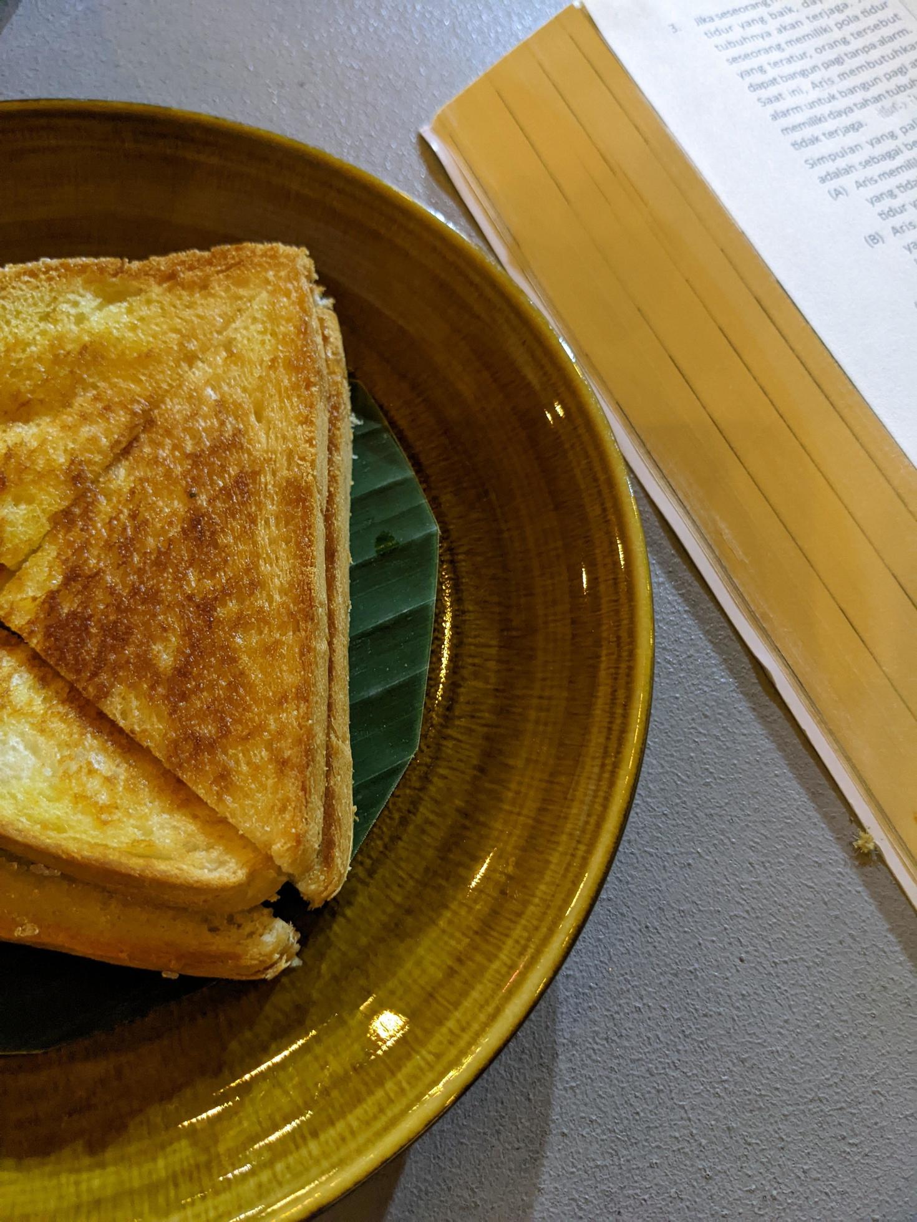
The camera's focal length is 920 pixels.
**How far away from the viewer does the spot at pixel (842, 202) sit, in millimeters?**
209 millimeters.

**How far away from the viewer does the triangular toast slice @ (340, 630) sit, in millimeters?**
164 millimeters.

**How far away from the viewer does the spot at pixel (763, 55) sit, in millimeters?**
218 millimeters.

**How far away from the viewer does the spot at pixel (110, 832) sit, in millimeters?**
145 millimeters.

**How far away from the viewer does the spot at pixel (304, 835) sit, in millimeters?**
144 millimeters.

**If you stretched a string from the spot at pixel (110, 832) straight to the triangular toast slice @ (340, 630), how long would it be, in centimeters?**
5.0 centimeters.

